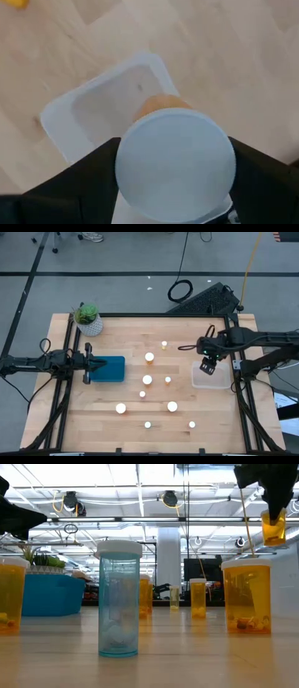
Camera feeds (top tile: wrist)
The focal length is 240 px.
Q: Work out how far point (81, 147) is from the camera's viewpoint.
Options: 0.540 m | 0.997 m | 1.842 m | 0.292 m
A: 0.292 m
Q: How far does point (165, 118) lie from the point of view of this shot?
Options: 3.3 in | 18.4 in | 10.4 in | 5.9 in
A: 3.3 in
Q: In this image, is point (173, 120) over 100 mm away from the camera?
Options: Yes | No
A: No
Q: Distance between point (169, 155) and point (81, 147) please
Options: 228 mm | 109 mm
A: 228 mm
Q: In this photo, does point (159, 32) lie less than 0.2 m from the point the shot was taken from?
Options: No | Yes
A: No
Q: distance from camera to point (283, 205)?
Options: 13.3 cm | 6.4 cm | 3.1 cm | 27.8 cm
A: 6.4 cm
